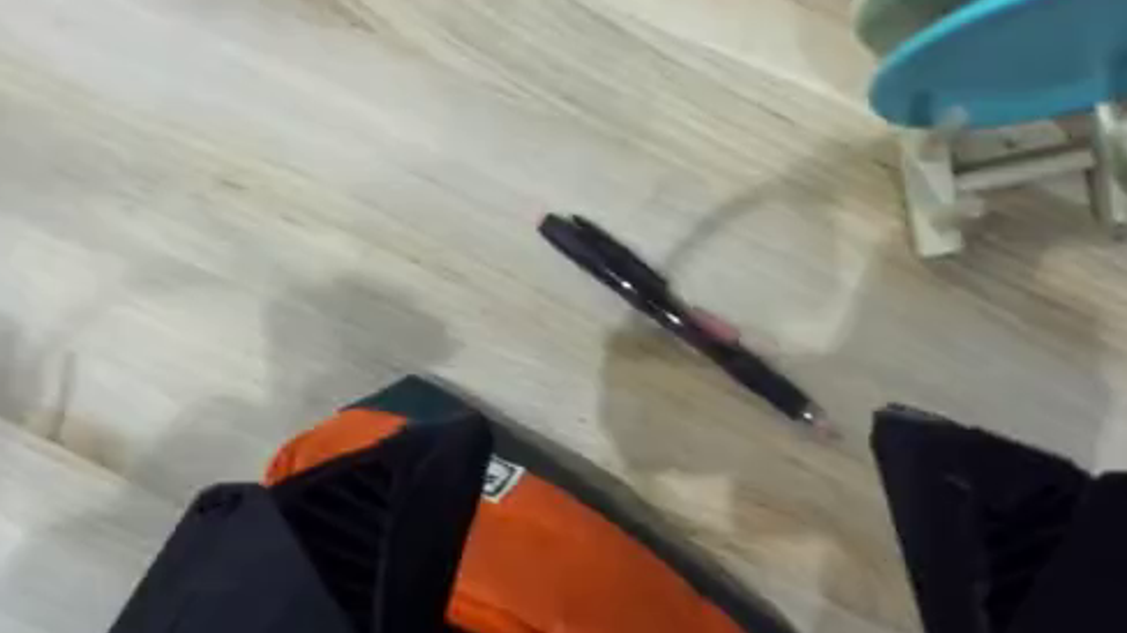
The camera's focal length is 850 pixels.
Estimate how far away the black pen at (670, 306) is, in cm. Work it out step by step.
Real span ≈ 13.6 cm
Opposite edges: (548, 215), (821, 420)
Span in the image = √((821 - 548)² + (420 - 215)²) = 341 px
Distance = focal length · real span / span in the image = 850 · 13.6 / 341 = 33.9 cm
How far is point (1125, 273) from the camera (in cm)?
31.5
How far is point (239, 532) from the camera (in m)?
0.16
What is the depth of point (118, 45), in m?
0.36
